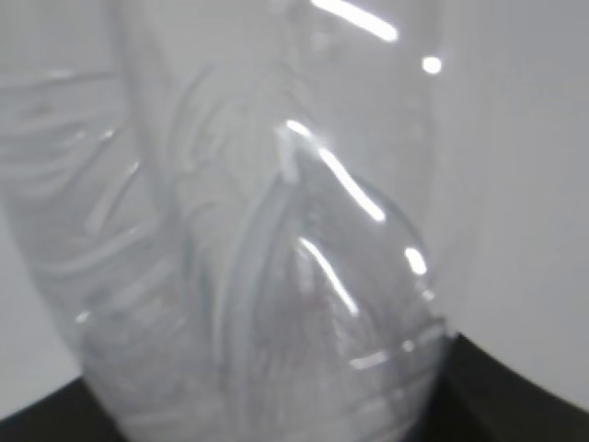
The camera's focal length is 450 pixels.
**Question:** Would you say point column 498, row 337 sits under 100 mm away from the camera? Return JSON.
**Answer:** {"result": false}

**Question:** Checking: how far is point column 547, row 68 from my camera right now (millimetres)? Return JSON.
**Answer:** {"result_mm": 312}

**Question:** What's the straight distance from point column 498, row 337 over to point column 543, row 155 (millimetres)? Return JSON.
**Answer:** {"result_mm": 122}

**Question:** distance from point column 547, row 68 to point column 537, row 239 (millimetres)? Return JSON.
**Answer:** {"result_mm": 119}

